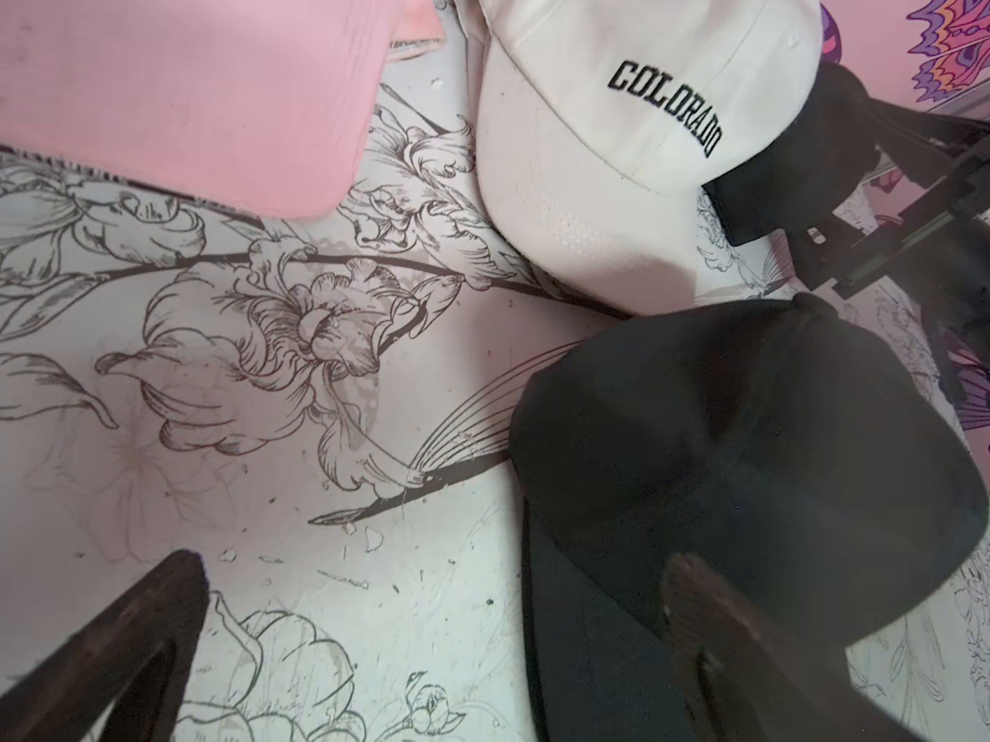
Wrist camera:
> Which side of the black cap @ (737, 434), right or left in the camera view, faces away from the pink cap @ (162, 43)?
right
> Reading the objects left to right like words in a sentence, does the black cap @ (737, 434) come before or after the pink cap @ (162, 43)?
after
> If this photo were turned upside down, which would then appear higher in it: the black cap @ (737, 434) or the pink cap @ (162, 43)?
the black cap
